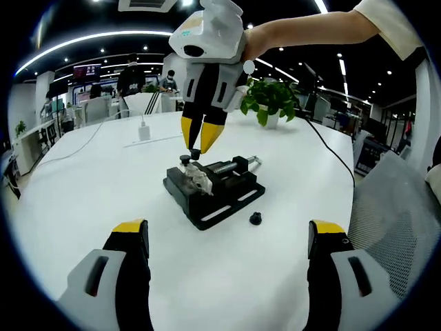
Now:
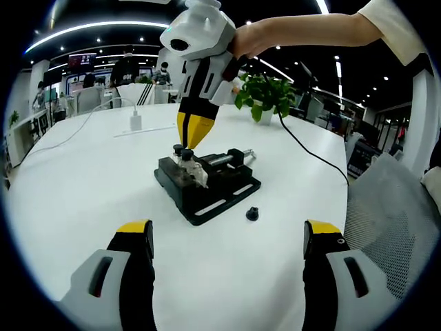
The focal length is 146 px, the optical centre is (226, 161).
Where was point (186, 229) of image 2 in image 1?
[192, 235]
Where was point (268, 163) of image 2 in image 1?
[273, 168]
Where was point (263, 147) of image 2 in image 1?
[269, 152]
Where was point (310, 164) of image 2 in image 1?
[316, 166]
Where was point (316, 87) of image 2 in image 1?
[322, 87]
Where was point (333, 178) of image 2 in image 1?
[339, 180]
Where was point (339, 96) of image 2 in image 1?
[345, 94]
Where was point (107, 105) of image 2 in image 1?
[116, 116]
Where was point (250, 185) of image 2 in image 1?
[254, 190]
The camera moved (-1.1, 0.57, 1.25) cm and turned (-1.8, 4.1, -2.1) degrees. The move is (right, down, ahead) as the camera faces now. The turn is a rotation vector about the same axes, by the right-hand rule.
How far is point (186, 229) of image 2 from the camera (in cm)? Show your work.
In image 1: (192, 235)
Lens distortion: too large to triangulate
Depth by eye ~ 16.0 cm
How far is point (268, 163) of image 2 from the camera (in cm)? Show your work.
In image 1: (273, 168)
Lens distortion: small
Corrected for the turn = (273, 168) rotated by (1.8, -4.1, 2.1) degrees = (261, 165)
Parallax in x = 261 - 268 = -7 px, too small to triangulate
Depth by eye ~ 36.3 cm
